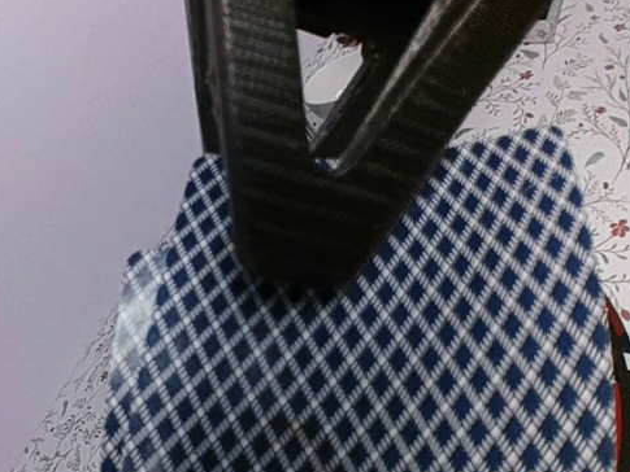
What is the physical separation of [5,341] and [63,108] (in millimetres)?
329

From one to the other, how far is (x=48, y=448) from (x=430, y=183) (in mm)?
635

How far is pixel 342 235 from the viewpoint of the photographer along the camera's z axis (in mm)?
61

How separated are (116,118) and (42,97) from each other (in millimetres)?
114

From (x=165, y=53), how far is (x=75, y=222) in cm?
28.7

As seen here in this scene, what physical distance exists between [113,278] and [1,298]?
171 millimetres

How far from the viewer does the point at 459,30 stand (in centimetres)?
5.7

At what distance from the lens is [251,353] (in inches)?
2.28

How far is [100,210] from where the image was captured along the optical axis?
0.575m

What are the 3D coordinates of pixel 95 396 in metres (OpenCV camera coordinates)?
(-0.282, 0.207, 0.497)

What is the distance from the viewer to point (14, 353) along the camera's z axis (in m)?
0.496

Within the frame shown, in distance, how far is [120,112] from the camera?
22.67 inches

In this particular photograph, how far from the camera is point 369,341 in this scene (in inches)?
2.22

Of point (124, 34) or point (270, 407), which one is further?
point (124, 34)

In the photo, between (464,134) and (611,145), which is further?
(464,134)

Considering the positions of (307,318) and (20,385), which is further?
(20,385)

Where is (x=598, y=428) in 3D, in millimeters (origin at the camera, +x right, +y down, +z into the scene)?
(34, 22, 42)

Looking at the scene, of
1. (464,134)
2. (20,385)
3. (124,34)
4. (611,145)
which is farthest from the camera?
(124,34)

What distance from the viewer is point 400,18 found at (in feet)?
0.297

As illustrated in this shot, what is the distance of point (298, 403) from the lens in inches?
2.14

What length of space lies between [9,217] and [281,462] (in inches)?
22.94

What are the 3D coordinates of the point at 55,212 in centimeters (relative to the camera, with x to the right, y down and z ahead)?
(-34.8, -3.6, 52.6)

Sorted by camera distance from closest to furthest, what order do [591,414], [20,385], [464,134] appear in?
[591,414]
[464,134]
[20,385]
